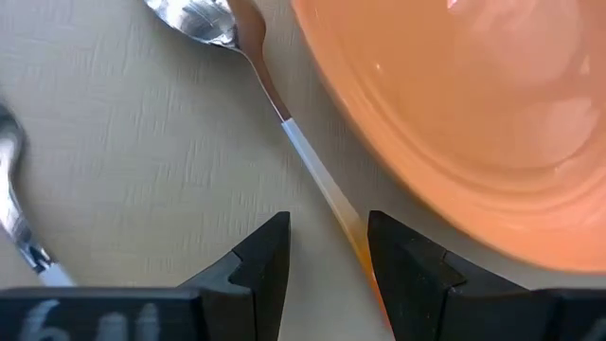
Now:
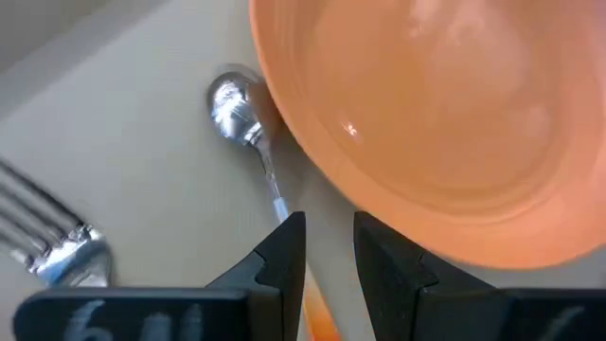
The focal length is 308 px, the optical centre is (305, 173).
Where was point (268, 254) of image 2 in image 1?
on the gripper
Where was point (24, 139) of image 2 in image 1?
out of view
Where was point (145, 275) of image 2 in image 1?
[67, 179]
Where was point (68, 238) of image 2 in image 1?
out of view
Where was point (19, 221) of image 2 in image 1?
out of view
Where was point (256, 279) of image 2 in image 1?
on the gripper
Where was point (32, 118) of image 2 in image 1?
out of view
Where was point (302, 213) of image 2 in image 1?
on the gripper
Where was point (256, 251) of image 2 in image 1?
on the gripper
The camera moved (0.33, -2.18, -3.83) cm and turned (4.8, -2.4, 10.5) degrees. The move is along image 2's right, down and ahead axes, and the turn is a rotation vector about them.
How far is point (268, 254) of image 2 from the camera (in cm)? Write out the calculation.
Same point in image 1: it moves with the camera, so can't triangulate
Depth ≈ 7.1 cm
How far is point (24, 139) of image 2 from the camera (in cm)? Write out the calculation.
Same point in image 1: out of view, so can't triangulate
Depth ≈ 13.2 cm
